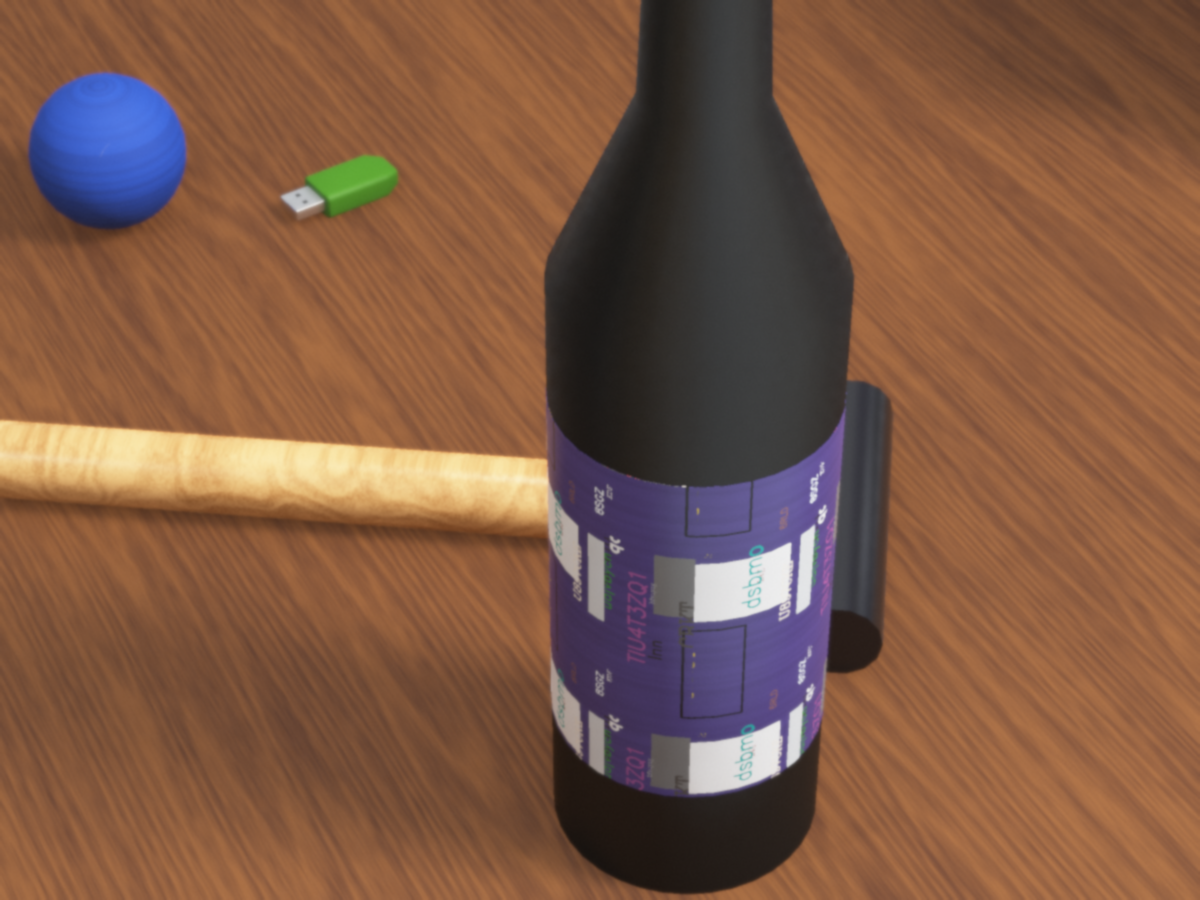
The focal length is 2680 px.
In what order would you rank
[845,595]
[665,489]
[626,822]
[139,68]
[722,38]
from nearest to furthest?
[722,38] < [665,489] < [626,822] < [845,595] < [139,68]

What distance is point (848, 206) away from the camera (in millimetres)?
1002

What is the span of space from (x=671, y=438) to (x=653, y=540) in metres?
0.034

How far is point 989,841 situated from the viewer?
0.762m

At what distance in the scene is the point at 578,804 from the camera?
2.446 feet

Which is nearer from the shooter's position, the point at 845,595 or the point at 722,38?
the point at 722,38

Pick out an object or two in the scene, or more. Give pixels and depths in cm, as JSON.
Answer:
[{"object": "plug", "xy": [342, 188], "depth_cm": 99.4}]

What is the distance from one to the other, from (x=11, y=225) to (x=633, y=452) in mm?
421

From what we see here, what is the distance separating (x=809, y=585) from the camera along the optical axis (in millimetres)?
690

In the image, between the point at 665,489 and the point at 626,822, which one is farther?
the point at 626,822

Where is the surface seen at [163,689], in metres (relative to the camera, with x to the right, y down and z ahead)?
(-0.132, 0.072, 0.808)

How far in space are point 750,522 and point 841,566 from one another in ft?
0.512

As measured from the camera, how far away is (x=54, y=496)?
86.2 centimetres

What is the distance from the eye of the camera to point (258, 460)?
85.2 cm

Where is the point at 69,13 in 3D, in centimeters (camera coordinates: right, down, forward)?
(-22.0, -18.1, 110.9)

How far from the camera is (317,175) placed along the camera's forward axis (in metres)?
1.000

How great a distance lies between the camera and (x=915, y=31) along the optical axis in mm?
1097

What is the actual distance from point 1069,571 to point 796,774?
15.5cm
